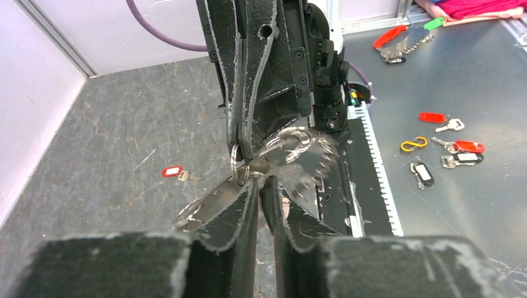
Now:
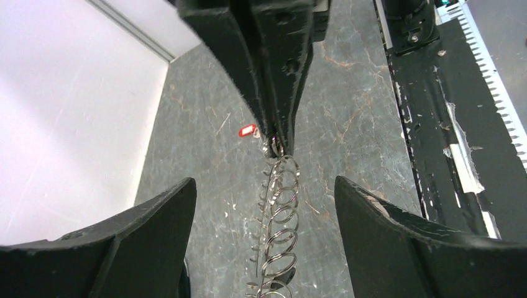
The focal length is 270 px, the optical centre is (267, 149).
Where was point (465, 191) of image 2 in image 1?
hidden
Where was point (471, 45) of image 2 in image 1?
[368, 141]
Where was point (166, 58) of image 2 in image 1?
[86, 71]
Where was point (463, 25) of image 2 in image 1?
[364, 125]
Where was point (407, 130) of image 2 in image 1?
[320, 199]
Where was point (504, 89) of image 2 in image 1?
[387, 179]
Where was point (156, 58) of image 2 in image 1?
[73, 68]
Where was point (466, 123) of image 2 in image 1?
[362, 200]
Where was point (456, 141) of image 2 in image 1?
[354, 214]
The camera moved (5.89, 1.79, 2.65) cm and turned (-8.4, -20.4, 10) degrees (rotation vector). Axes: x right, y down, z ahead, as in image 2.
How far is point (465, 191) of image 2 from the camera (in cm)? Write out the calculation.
In image 1: hidden, so can't triangulate
Depth ≈ 33.9 cm
